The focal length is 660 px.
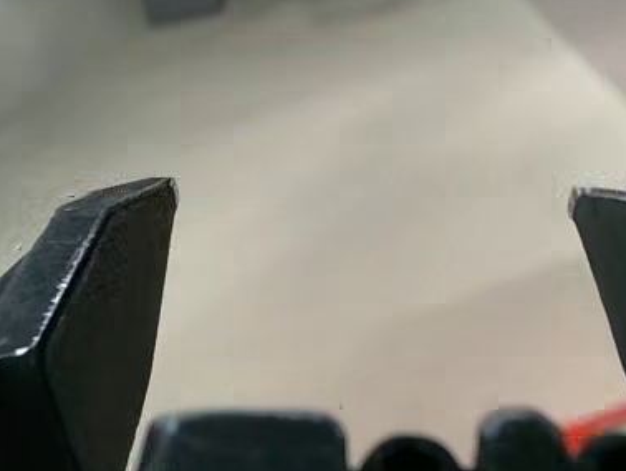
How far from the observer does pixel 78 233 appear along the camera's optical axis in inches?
2.87

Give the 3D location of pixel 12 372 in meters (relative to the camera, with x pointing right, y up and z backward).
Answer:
(-0.027, -0.012, -0.060)

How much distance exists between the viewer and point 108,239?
74 millimetres

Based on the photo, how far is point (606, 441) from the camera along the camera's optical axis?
53 mm

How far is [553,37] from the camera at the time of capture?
38.6 cm

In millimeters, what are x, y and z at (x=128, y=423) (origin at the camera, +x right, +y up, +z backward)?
(-22, -22, -79)

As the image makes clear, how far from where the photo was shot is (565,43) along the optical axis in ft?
1.258

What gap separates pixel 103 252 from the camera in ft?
0.239

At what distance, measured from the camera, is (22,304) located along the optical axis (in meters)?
0.064

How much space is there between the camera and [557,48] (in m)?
0.379

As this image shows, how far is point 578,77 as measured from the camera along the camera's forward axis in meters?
0.366
